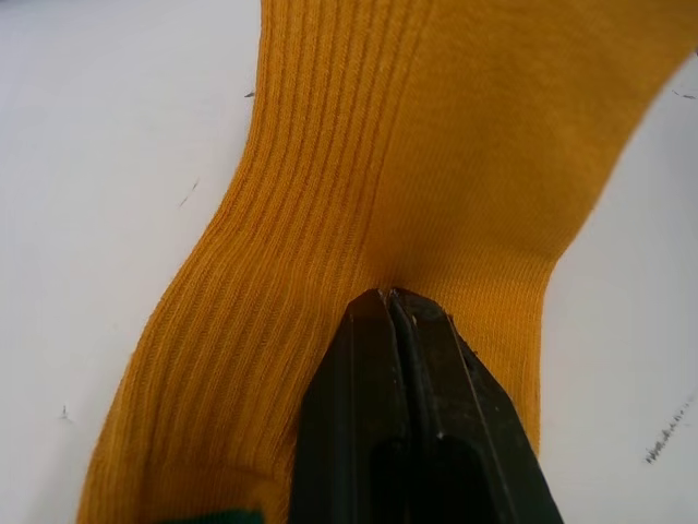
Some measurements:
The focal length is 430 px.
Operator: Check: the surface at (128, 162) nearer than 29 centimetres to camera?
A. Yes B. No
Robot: A. Yes
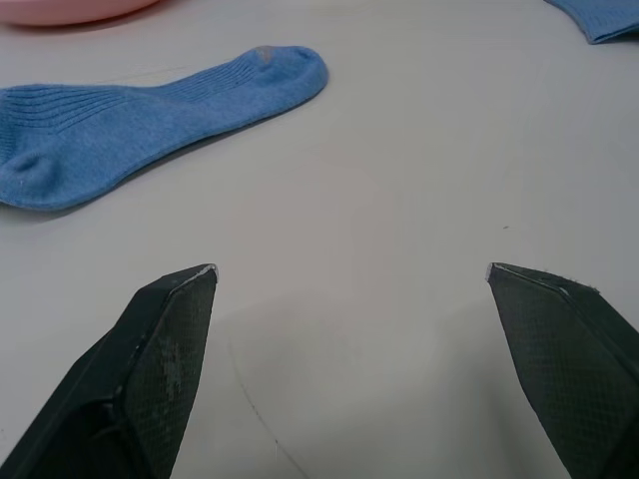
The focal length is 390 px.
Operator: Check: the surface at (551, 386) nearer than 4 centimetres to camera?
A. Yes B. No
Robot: B. No
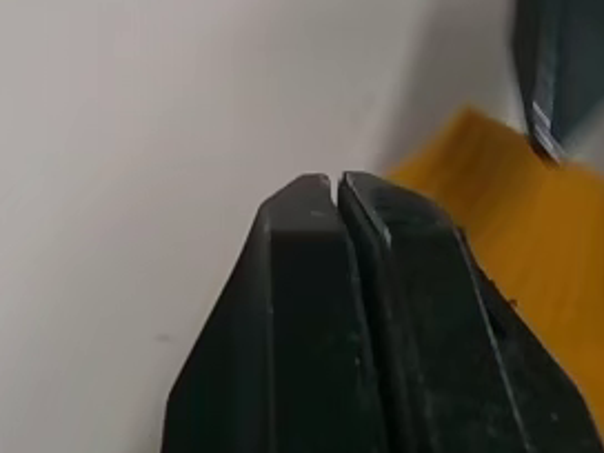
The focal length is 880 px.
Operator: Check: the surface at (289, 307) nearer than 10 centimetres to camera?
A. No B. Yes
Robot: B. Yes
